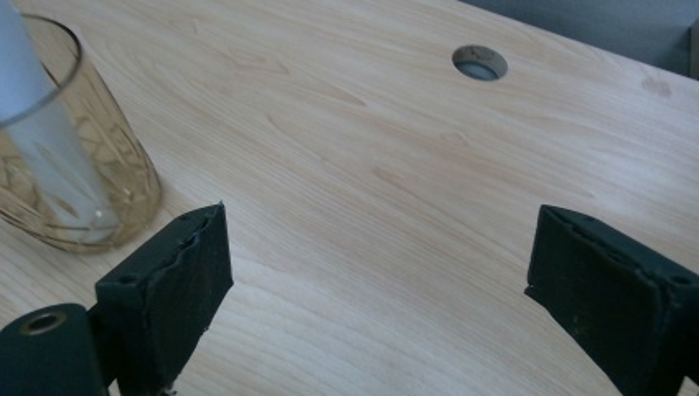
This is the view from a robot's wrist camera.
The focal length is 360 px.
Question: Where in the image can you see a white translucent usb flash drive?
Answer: I can't tell, because I don't see any white translucent usb flash drive.

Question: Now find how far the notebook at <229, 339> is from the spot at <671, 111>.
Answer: I can't see the notebook here.

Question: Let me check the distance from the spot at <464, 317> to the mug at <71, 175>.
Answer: The distance of the spot at <464, 317> from the mug at <71, 175> is about 8.1 inches.

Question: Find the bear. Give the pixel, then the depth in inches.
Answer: I can't spot any bear.

